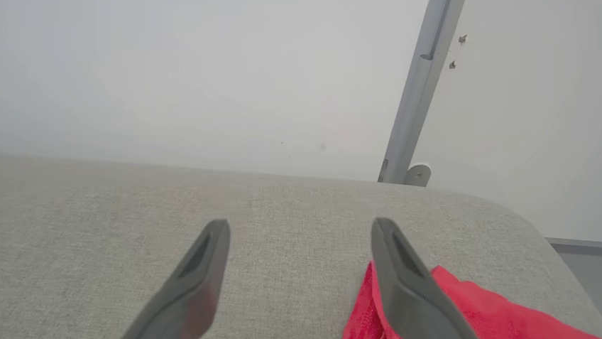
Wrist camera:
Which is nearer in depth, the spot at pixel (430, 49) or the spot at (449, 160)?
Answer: the spot at pixel (430, 49)
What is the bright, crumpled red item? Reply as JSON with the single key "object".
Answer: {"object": "cloth"}
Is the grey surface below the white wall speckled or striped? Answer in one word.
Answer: Speckled
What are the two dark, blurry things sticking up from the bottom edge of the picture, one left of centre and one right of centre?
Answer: They are the fingers of the gripper.
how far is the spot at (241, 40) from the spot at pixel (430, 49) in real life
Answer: 298 millimeters
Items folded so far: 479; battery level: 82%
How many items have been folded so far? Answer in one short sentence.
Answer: So far, 479 items have been folded.
